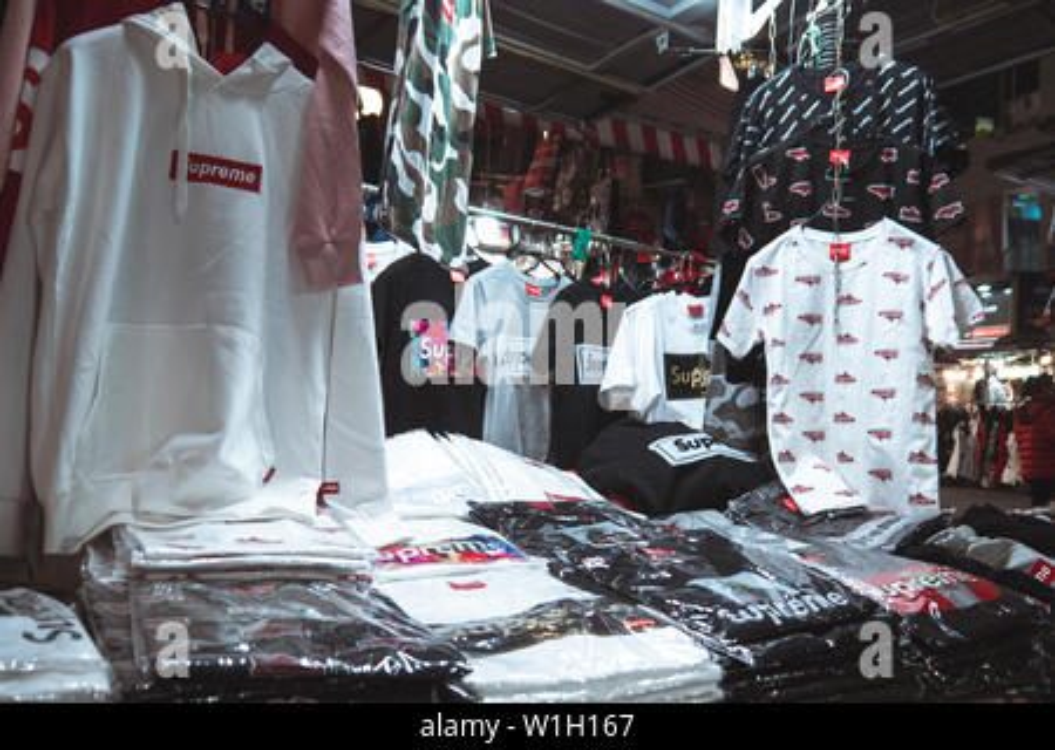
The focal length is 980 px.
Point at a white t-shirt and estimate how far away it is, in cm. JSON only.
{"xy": [852, 362], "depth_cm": 216.8}
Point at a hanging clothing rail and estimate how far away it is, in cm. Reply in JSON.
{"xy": [561, 228], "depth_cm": 279.0}
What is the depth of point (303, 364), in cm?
161.8
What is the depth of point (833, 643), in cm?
127.8
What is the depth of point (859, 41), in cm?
234.5
